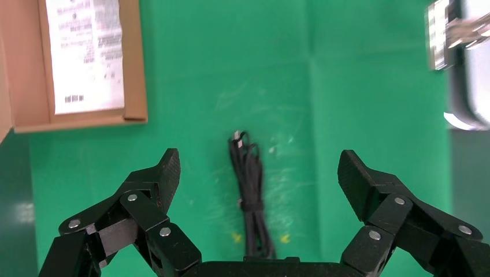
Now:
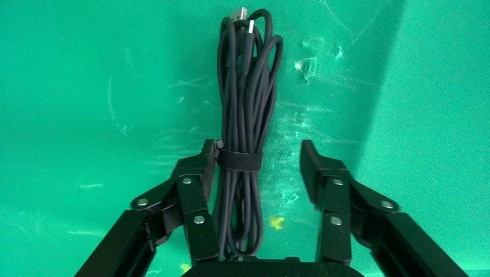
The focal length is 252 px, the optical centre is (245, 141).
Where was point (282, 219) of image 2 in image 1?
[287, 235]
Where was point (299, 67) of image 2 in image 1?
[271, 151]
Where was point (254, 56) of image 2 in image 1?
[245, 153]
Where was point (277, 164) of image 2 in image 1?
[275, 204]
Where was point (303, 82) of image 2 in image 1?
[276, 158]
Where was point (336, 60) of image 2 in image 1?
[290, 142]
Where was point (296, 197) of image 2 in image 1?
[292, 220]
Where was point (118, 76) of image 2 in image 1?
[183, 175]
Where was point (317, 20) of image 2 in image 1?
[274, 126]
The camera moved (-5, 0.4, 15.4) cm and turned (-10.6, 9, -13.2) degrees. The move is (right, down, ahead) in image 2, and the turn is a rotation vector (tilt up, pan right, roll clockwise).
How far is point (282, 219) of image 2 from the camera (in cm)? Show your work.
In image 1: (287, 235)
Lens distortion: small
With the camera's turn undone = (287, 235) rotated by (10.6, -9, 13.2) degrees = (230, 187)
Disparity in x = 230 - 282 = -52 px
Pixels from centre = 230 - 245 = -15 px
Depth = (focal length × move right - pixels from centre × move ahead) / disparity = (252 × (-5) - (-15) × 15.4) / (-52) = (-1260 - (-231)) / (-52) = -1029 / (-52) = 19.8 cm
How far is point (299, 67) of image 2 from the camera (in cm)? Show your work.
In image 1: (271, 151)
Lens distortion: small
With the camera's turn undone = (271, 151) rotated by (10.6, -9, 13.2) degrees = (234, 106)
Disparity in x = 234 - 299 = -65 px
Pixels from centre = 234 - 245 = -11 px
Depth = (focal length × move right - pixels from centre × move ahead) / disparity = (252 × (-5) - (-11) × 15.4) / (-65) = (-1260 - (-169.4)) / (-65) = -1090.6 / (-65) = 16.8 cm
